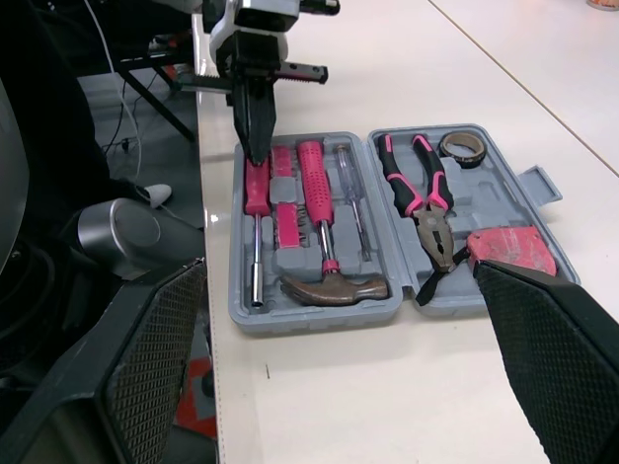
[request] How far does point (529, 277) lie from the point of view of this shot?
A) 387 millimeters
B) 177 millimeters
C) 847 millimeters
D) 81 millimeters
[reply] D)
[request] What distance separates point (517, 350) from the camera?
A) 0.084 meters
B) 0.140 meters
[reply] A)
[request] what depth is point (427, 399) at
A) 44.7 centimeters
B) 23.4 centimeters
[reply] B)
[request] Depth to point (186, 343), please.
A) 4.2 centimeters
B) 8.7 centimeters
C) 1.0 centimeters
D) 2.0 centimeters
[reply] B)
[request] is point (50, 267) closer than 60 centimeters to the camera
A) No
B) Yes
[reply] B)
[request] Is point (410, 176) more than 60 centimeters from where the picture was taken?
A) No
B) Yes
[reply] A)
